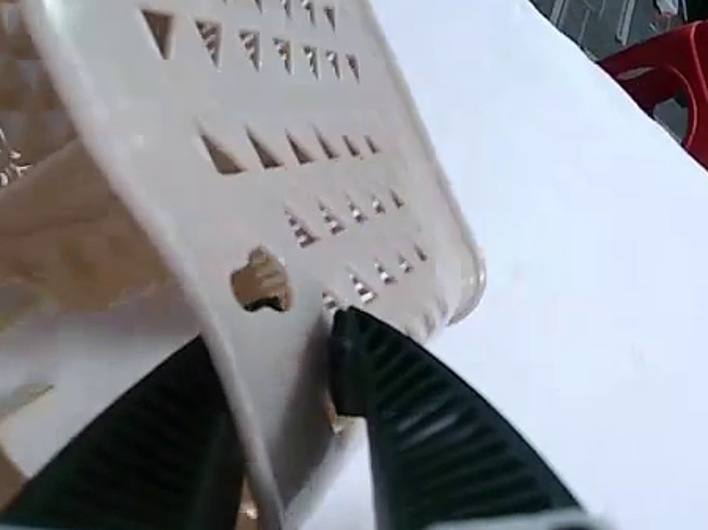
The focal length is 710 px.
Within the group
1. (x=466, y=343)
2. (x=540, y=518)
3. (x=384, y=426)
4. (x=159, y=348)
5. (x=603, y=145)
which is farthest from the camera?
(x=603, y=145)

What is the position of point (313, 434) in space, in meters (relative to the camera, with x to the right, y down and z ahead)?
(-0.007, 0.030, 0.127)

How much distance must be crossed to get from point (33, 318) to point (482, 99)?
0.23 meters

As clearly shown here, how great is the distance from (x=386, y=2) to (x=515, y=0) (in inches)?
3.52

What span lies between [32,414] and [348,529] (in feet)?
0.37

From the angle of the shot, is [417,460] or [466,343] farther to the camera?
[466,343]

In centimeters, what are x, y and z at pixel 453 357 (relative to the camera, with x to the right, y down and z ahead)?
(4.2, 3.9, 29.7)

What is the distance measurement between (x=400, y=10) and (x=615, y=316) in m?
0.18

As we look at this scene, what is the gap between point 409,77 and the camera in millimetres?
321

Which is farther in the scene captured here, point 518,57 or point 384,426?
point 518,57

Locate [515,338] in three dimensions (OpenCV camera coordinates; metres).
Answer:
(0.072, 0.033, 0.318)

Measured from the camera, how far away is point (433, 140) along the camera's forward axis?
0.32m

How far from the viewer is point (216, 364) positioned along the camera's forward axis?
11.0cm

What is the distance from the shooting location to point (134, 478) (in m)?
0.09

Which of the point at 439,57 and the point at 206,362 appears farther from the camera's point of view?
the point at 439,57

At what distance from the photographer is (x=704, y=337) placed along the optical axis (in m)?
0.39

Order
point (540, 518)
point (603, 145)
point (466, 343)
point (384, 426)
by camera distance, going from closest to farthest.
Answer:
1. point (540, 518)
2. point (384, 426)
3. point (466, 343)
4. point (603, 145)

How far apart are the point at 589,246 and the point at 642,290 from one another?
1.62 inches

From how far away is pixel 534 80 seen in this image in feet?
1.21

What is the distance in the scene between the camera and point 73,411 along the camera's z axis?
22.3cm

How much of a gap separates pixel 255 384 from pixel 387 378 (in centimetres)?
2.1

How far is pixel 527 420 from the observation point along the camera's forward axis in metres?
0.31

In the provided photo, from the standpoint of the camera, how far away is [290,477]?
0.12 metres
